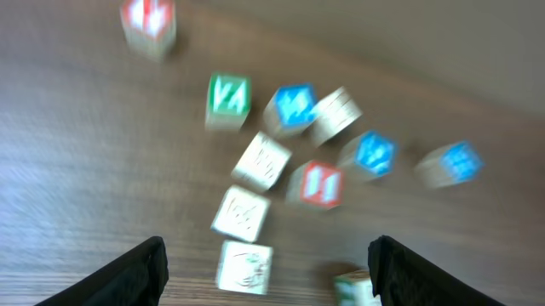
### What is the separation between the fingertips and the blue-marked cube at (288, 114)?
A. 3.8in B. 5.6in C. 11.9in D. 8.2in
B. 5.6in

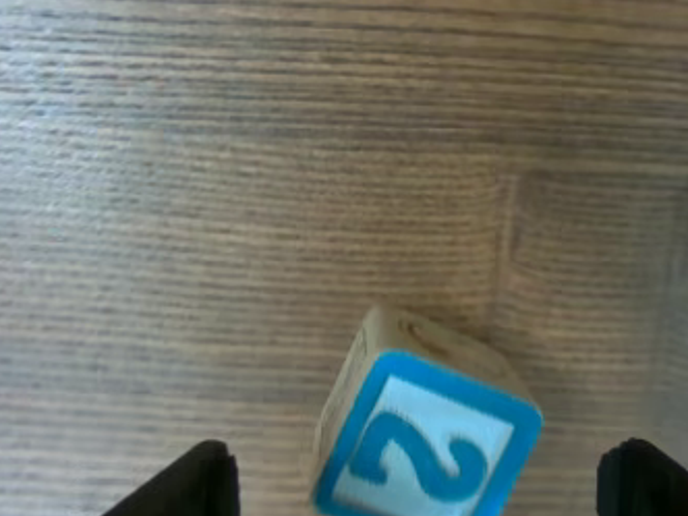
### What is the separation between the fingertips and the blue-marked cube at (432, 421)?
0.4in

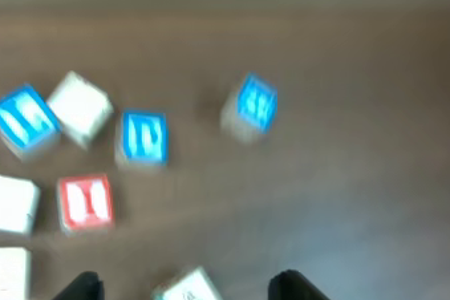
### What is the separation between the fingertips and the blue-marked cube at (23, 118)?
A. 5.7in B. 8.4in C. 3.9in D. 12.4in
B. 8.4in

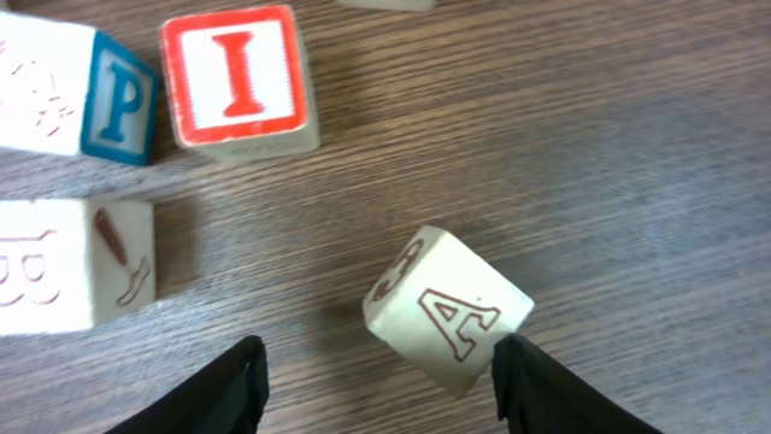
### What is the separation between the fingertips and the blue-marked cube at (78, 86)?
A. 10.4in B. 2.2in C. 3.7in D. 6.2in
C. 3.7in

